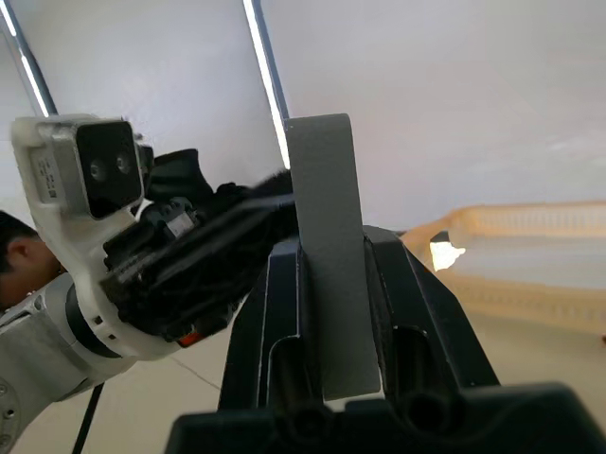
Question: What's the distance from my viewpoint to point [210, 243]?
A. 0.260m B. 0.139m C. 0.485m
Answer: B.

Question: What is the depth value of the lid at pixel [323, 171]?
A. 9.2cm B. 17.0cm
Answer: A.

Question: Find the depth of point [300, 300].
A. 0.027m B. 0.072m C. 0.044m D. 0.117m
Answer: B.

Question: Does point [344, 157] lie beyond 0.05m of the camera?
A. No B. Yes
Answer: B.

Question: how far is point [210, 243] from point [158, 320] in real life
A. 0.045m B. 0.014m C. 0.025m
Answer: A.

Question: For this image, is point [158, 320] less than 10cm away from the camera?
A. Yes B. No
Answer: B.

